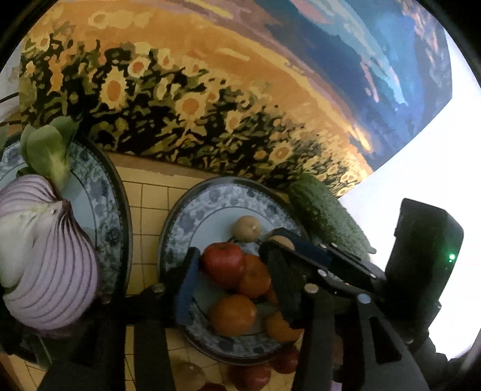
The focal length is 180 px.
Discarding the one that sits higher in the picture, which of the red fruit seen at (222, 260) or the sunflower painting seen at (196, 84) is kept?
the red fruit
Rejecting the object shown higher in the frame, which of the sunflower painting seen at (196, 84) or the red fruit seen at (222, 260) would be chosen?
the red fruit
